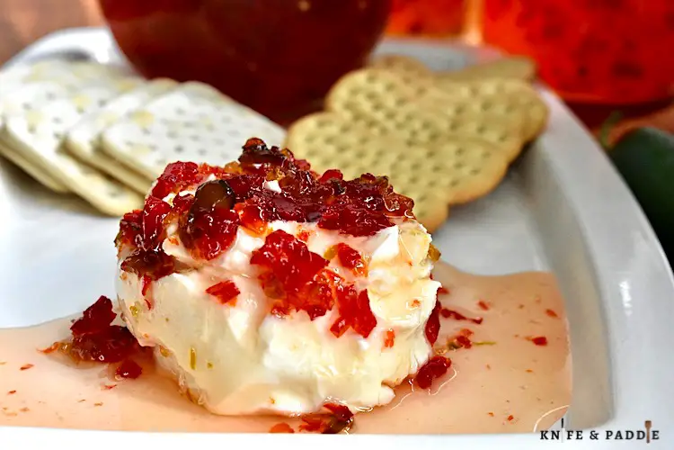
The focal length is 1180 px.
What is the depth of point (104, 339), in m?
0.250
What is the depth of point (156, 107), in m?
0.331
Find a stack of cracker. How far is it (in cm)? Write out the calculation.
Location: (425, 128)
Edges: (287, 139), (545, 121)
Apparent size = √((545 - 287)² + (139 - 121)²) = 259 px
Real size ≈ 7.4 cm
Depth = focal length × real size / apparent size = 1180 × 7.4 / 259 = 33.7 cm
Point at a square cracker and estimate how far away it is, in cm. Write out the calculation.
Location: (187, 130)
Edges: (101, 141), (280, 127)
Apparent size = √((280 - 101)² + (141 - 127)²) = 180 px
Real size ≈ 5.0 cm
Depth = focal length × real size / apparent size = 1180 × 5.0 / 180 = 32.8 cm
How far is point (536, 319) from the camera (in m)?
0.263
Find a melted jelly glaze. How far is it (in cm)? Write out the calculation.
Location: (252, 213)
Edges: (128, 213), (412, 216)
Apparent size = √((412 - 128)² + (216 - 213)²) = 284 px
Real size ≈ 5.8 cm
Depth = focal length × real size / apparent size = 1180 × 5.8 / 284 = 24.1 cm
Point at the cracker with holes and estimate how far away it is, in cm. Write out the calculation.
Location: (403, 161)
Edges: (288, 134), (496, 184)
Apparent size = √((496 - 288)² + (184 - 134)²) = 214 px
Real size ≈ 5.9 cm
Depth = focal length × real size / apparent size = 1180 × 5.9 / 214 = 32.5 cm
